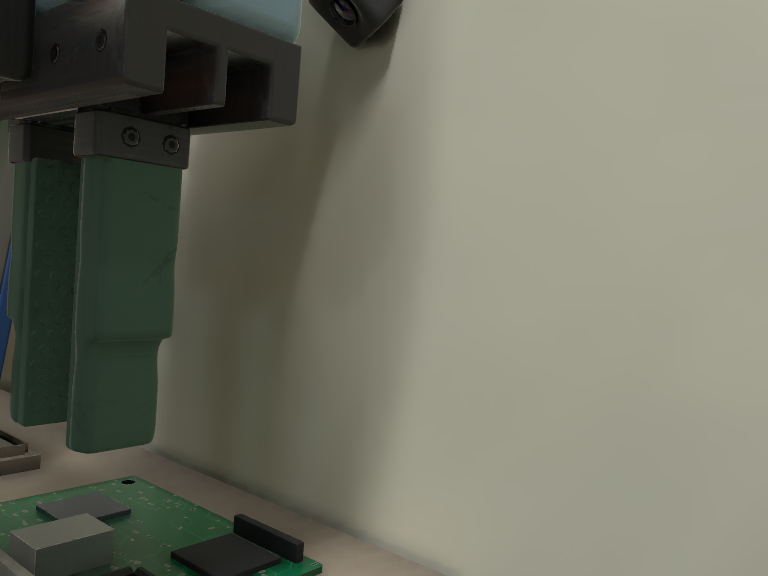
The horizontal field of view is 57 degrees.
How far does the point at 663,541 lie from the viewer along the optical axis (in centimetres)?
17.6

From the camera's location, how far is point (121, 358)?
178 mm

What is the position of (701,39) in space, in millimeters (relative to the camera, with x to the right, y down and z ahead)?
(78, -61, 173)

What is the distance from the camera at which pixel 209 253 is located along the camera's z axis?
0.299 meters

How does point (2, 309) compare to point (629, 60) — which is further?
point (2, 309)

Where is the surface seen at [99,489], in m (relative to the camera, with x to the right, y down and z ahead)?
(-0.104, 0.074, 0.259)

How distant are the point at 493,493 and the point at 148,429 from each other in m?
0.100

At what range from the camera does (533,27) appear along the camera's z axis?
0.202m

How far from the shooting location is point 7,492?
0.836 ft

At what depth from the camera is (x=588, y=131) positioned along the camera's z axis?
0.191 meters

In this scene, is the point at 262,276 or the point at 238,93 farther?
the point at 262,276

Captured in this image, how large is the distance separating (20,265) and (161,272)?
0.154 feet

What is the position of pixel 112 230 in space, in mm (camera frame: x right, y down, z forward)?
(-65, -14, 170)

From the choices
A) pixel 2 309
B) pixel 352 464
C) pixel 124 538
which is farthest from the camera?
pixel 2 309

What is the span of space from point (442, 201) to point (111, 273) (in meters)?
0.101

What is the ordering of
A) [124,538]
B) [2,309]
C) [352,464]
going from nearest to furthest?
[124,538], [352,464], [2,309]

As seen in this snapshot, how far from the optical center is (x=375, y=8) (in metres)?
0.227

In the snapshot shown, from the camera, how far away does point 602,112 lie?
18.8 cm

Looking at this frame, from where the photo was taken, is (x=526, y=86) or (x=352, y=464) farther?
(x=352, y=464)

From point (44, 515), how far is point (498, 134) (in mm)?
189

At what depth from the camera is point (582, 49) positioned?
0.192 m

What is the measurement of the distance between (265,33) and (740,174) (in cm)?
11.6

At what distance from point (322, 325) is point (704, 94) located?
14.4 centimetres
